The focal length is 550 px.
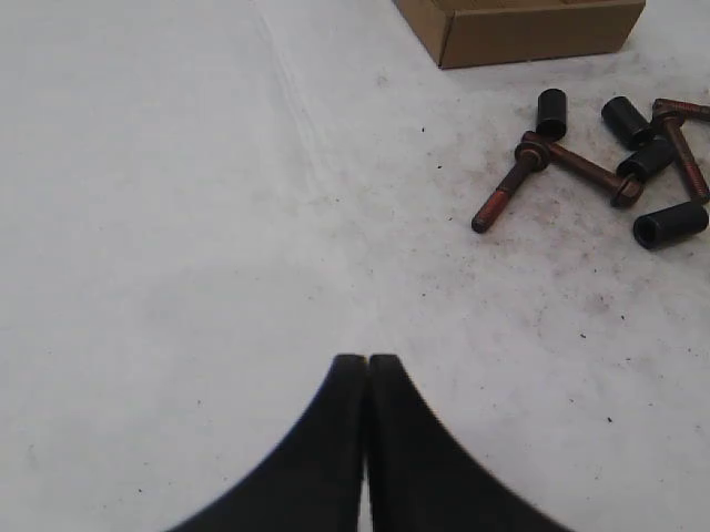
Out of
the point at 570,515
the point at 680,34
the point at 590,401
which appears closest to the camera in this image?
the point at 570,515

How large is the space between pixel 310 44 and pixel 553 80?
0.172 metres

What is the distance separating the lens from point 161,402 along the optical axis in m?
0.204

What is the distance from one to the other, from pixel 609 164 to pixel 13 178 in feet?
1.059

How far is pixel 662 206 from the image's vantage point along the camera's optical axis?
0.999 ft

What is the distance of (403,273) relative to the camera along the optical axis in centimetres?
25.6

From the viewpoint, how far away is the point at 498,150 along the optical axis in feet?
1.068

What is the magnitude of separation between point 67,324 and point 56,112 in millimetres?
148

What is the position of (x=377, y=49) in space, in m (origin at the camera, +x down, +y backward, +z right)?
(-0.138, -0.391, 0.016)

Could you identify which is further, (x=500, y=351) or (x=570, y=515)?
(x=500, y=351)

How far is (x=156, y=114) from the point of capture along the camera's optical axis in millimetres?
318

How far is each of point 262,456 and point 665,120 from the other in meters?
0.309

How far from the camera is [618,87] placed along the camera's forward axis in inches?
15.18

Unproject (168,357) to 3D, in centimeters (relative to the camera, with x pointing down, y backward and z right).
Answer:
(4.5, -21.6, -7.4)

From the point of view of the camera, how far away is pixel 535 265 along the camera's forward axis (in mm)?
266

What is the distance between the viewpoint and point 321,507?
0.212 ft

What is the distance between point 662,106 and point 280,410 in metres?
0.304

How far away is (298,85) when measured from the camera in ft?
1.152

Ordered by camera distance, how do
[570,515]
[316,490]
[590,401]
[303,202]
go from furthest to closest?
[303,202] > [590,401] > [570,515] > [316,490]

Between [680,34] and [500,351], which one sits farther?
[680,34]

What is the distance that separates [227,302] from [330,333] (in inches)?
1.82

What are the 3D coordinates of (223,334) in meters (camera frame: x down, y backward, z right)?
(0.038, -0.225, -0.054)
